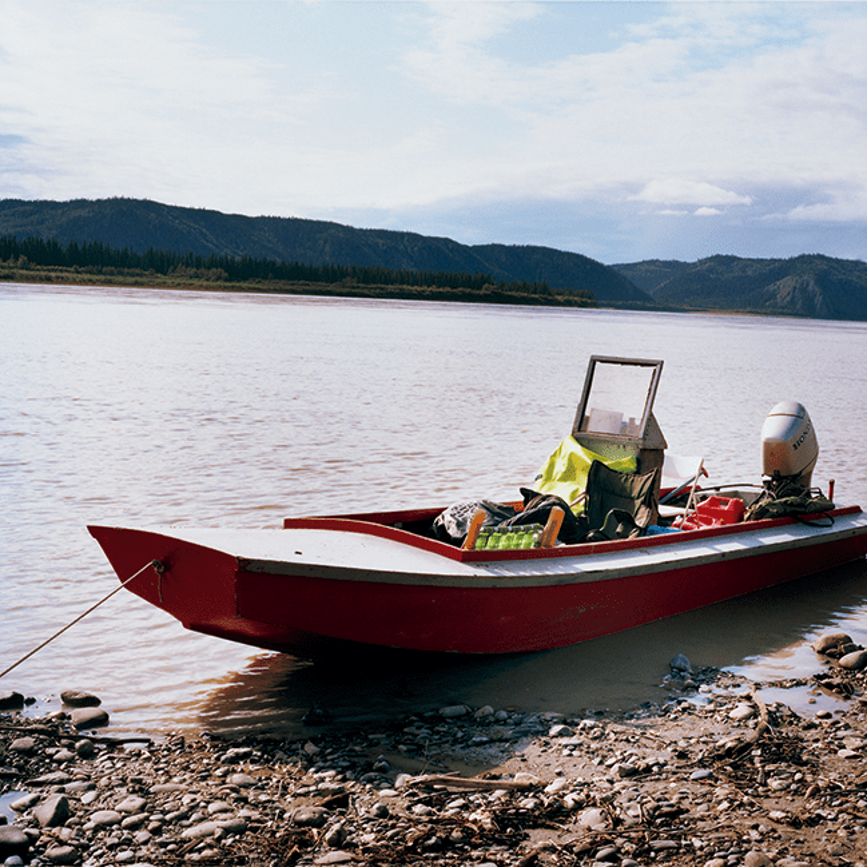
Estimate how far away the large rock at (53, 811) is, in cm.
458.6
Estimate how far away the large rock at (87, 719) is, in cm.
583.2
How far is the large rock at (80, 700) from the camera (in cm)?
612.1
